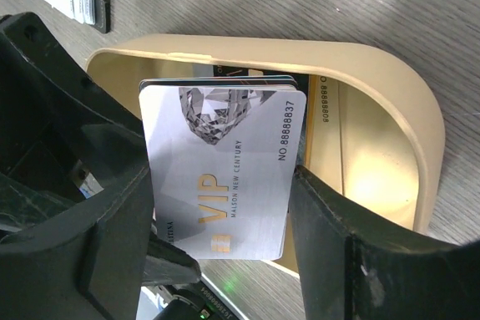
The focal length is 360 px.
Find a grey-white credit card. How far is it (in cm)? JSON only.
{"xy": [220, 129], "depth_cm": 12.5}
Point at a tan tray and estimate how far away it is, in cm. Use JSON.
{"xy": [378, 73], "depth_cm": 12.0}
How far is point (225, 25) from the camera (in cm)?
18.6
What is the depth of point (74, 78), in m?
0.163
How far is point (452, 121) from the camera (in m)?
0.138
